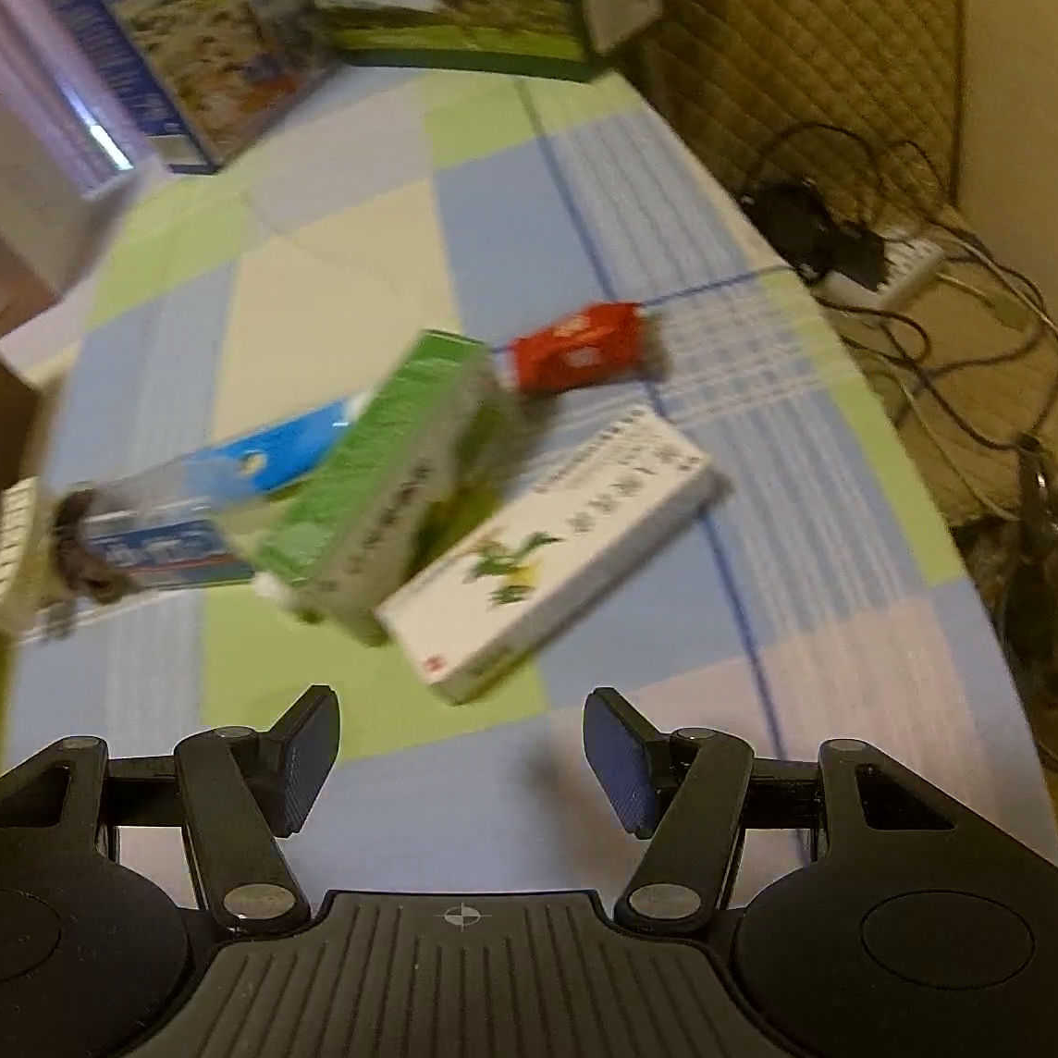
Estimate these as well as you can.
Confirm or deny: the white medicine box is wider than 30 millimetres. yes
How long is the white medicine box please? I'd say 128 millimetres.
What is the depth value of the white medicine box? I'd say 239 millimetres.
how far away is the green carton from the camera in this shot It's 241 millimetres away.
